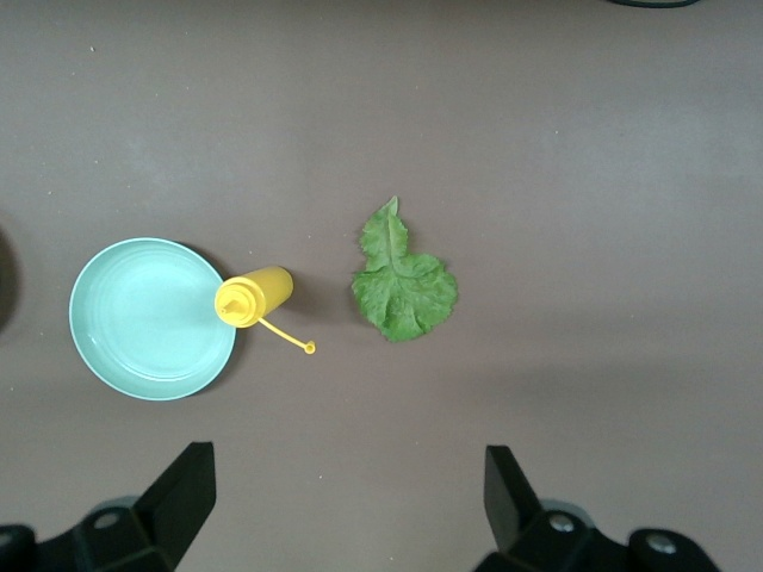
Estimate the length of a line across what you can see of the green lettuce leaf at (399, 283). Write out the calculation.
Actual span ≈ 14.3 cm
Edge pixels: (363, 232), (431, 328)
Apparent span = √((431 − 363)² + (328 − 232)²) = 118 px
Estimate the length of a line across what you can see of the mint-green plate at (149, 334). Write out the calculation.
Actual span ≈ 19.7 cm
Edge pixels: (129, 239), (170, 398)
Apparent span = √((170 − 129)² + (398 − 239)²) = 164 px
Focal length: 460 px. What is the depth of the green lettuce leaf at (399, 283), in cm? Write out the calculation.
Distance = focal length × actual span / apparent span = 460 × 14.3 / 118 = 55.7 cm
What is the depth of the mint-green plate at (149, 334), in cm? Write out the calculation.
Distance = focal length × actual span / apparent span = 460 × 19.7 / 164 = 55.3 cm
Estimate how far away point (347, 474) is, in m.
0.60
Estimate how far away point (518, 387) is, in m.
0.58
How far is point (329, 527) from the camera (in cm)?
61.2
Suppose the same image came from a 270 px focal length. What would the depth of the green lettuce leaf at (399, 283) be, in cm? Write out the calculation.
Distance = focal length × actual span / apparent span = 270 × 14.3 / 118 = 32.7 cm
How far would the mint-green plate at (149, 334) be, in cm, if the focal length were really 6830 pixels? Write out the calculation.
Distance = focal length × actual span / apparent span = 6830 × 19.7 / 164 = 820.4 cm
